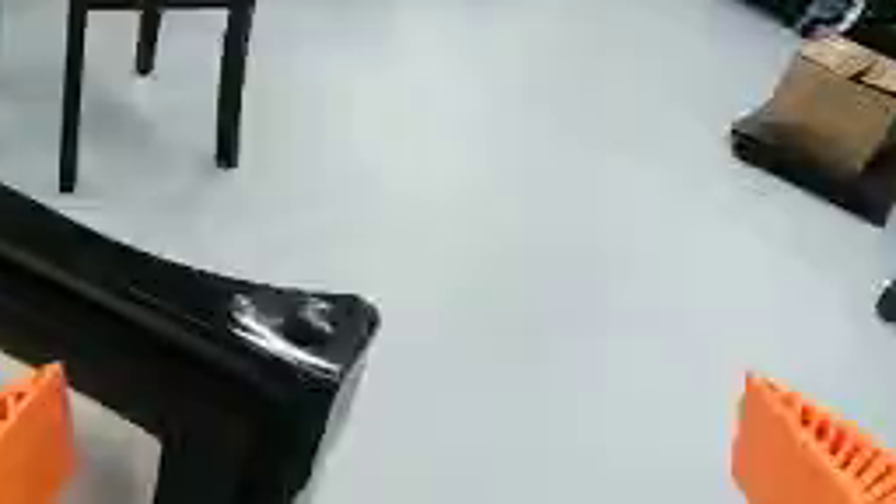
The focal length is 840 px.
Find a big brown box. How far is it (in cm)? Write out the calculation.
Position in the image: (845, 99)
Endpoints: (788, 69), (894, 136)
Size in pixels = sqrt((894 - 788)**2 + (136 - 69)**2) = 125 px
Physical size ~ 37.6 cm
Depth = focal length * physical size / size in pixels = 840 * 37.6 / 125 = 252.7 cm
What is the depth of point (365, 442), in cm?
123.1
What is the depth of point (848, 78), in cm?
260.2
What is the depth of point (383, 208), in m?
1.789
